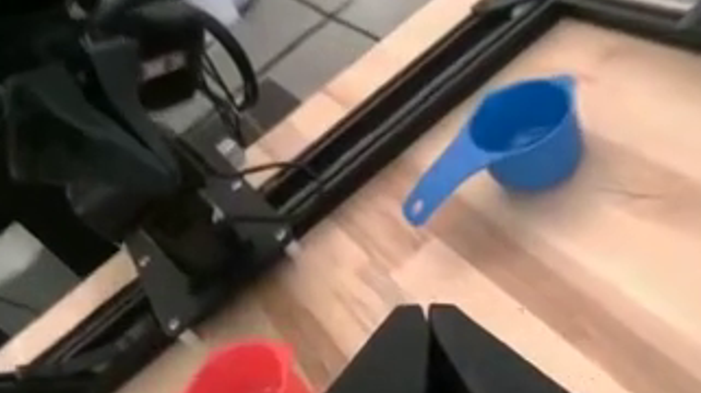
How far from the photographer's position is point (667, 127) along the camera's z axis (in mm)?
472

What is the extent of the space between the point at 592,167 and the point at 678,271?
110 millimetres

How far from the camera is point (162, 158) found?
1.110ft

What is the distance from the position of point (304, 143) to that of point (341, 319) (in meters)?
0.23

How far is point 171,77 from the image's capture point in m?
0.42

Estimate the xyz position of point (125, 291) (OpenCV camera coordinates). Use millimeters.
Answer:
(-203, 86, 636)

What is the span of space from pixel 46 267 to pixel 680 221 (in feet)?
5.16

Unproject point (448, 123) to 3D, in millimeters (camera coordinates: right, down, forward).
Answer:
(83, -61, 599)

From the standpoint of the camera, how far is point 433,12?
29.27 inches

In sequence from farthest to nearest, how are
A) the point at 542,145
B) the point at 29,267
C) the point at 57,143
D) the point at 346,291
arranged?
the point at 29,267
the point at 346,291
the point at 542,145
the point at 57,143

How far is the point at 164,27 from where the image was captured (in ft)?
1.29

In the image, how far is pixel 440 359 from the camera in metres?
0.09

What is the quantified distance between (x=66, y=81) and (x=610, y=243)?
320 millimetres

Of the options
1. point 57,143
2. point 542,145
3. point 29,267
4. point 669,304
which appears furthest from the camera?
point 29,267

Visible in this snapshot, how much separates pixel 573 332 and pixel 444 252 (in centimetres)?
12.0

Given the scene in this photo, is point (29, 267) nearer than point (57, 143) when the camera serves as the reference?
No

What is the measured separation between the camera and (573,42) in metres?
0.59

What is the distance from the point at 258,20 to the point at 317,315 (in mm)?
2969

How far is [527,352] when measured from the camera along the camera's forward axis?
0.41m

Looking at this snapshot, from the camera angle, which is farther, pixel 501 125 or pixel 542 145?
pixel 501 125

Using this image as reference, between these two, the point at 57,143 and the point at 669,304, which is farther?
the point at 669,304

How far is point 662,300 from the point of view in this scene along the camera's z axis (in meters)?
0.39

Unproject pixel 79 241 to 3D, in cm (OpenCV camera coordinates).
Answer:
(-35.5, 5.9, 92.6)
